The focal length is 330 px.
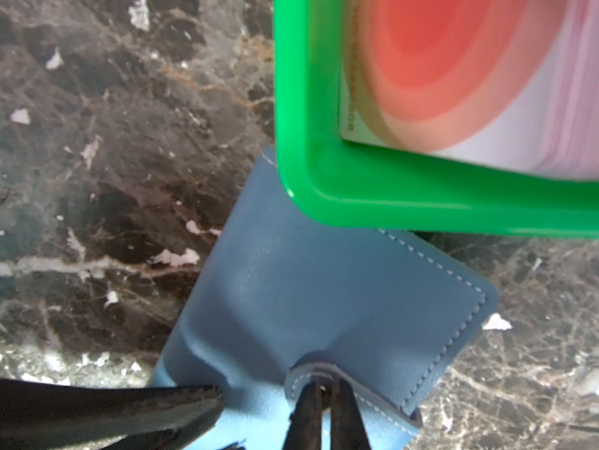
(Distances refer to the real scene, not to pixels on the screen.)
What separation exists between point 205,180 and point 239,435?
0.078m

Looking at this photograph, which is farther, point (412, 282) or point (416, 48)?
point (412, 282)

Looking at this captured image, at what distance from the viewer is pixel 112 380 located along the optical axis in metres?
0.133

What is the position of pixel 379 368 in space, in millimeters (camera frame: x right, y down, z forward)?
(24, 39, 96)

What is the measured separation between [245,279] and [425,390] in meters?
0.061

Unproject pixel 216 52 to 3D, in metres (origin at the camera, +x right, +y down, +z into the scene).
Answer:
(-0.023, -0.045, 0.092)

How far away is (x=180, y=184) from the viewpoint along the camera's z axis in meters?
0.106

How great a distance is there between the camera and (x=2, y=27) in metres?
0.098

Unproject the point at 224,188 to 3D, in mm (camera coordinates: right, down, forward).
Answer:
(-23, -11, 104)

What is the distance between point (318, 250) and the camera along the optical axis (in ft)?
0.298

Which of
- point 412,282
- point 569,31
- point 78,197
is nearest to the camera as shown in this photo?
point 569,31

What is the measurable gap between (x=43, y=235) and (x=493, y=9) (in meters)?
0.140

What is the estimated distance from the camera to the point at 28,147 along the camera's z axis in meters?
0.109

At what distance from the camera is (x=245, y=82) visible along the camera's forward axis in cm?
9.4

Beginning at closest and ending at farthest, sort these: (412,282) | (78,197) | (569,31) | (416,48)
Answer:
(569,31)
(416,48)
(412,282)
(78,197)

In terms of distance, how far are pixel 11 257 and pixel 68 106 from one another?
57 mm

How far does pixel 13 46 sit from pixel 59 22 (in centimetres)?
1.6

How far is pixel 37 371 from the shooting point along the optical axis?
0.137 meters

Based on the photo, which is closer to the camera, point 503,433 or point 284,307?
point 284,307

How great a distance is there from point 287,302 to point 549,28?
80mm

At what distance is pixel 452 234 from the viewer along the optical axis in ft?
0.323

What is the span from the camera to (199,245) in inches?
4.38
